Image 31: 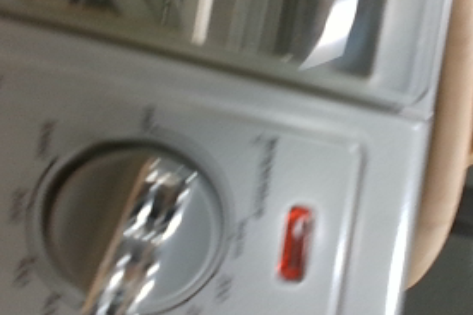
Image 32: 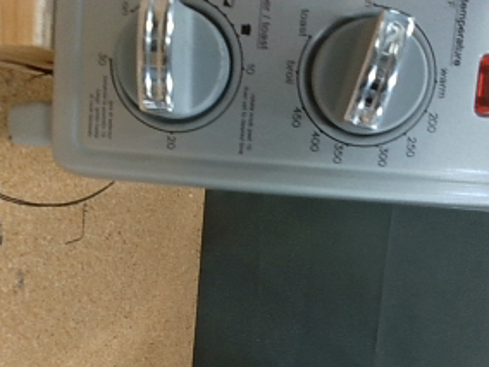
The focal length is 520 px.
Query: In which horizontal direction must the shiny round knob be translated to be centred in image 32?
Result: left
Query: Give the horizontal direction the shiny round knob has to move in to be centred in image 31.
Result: right
